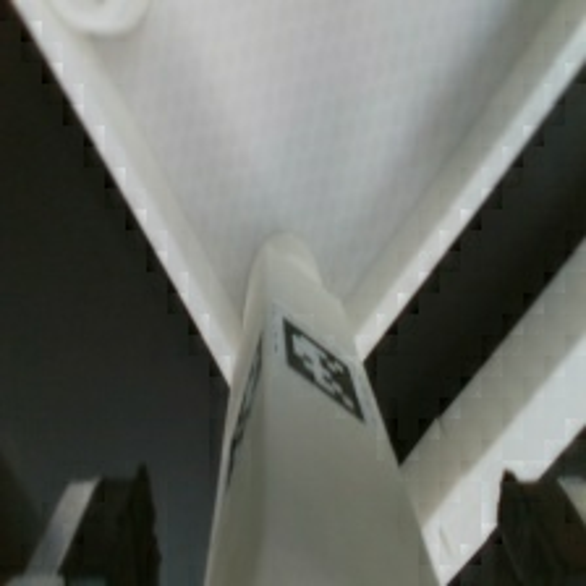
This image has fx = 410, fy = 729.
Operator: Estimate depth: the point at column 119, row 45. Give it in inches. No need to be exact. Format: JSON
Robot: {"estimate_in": 6}
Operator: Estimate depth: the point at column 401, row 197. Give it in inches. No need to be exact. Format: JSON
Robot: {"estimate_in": 7}
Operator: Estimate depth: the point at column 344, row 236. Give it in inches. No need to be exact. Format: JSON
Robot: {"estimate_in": 7}
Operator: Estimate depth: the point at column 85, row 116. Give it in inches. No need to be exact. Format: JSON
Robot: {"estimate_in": 5}
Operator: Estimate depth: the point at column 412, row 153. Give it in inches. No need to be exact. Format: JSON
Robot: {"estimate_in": 7}
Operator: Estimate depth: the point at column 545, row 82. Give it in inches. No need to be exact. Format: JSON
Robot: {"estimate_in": 6}
